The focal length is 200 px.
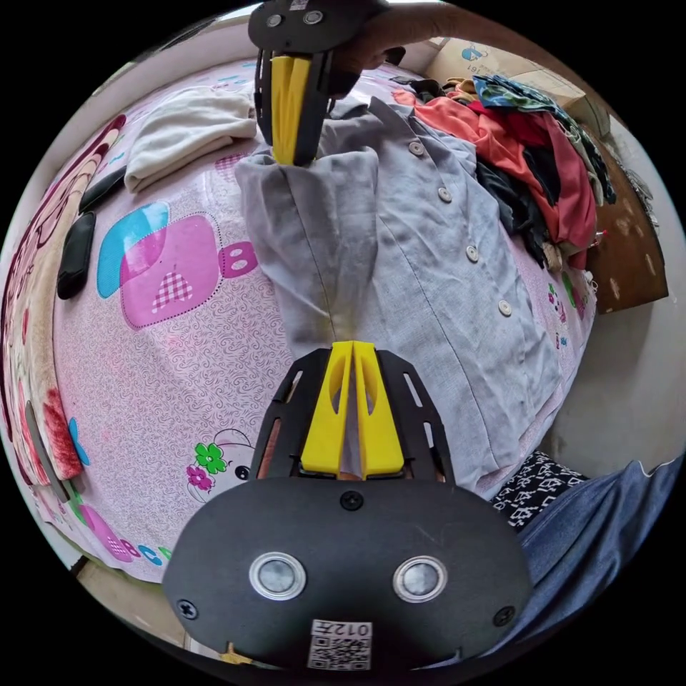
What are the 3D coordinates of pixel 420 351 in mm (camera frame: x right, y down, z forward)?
(73, 3, 186)

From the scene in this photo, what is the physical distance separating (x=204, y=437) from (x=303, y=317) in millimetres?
140

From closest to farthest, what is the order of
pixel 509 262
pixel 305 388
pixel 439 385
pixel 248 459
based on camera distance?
pixel 305 388 < pixel 248 459 < pixel 439 385 < pixel 509 262

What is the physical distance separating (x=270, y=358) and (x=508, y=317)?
30.0 cm

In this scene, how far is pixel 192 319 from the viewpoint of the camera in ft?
0.50

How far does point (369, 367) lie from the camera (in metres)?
0.10

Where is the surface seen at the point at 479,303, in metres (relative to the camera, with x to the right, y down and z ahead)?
(0.163, -0.055, 0.209)

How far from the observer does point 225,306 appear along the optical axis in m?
0.16

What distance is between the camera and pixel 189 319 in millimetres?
152

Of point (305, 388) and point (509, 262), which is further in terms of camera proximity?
point (509, 262)

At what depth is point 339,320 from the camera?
0.588 ft

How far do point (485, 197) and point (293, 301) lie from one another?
13.73 inches

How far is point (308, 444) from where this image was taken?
2.66 inches

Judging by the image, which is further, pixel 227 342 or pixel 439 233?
pixel 439 233

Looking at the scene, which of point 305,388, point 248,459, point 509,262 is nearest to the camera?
point 305,388

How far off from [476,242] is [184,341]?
373mm

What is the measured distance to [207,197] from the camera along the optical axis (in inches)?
6.35

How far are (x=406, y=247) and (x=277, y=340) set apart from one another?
164mm

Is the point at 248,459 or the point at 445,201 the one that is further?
the point at 445,201

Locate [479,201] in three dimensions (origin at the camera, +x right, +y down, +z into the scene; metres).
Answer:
(0.216, -0.238, 0.227)

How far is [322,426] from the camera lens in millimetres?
74

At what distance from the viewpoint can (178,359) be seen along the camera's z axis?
14.2cm

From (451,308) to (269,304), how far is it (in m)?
0.18
